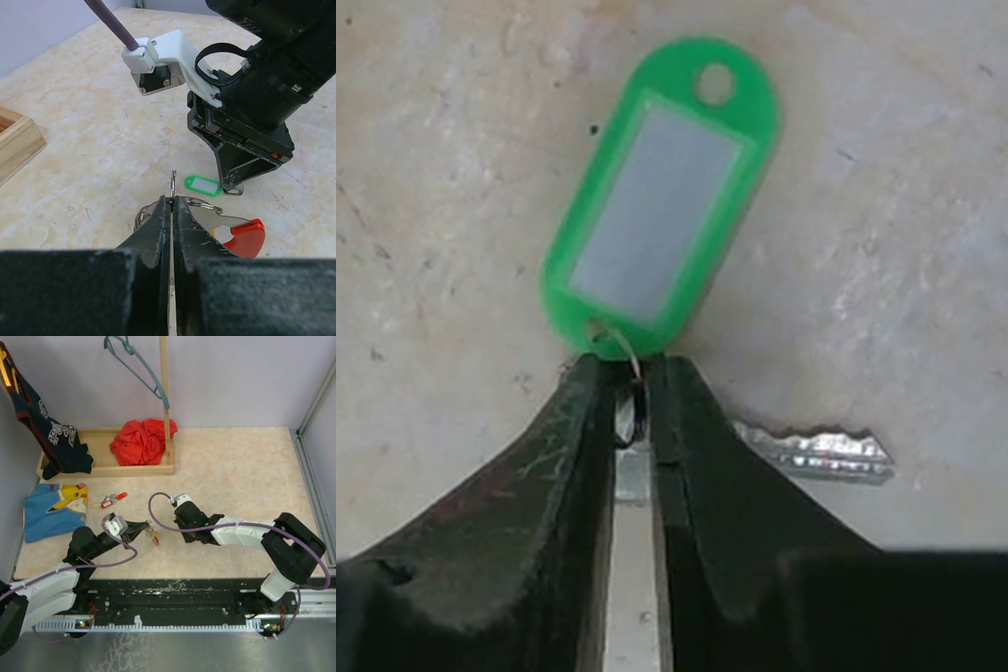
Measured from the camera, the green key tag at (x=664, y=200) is 6 inches away.
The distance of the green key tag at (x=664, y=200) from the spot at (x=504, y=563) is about 3 inches.
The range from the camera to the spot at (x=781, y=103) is 6 inches.
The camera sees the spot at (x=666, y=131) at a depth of 6 inches.
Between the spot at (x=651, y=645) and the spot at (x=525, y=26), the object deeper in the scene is the spot at (x=651, y=645).
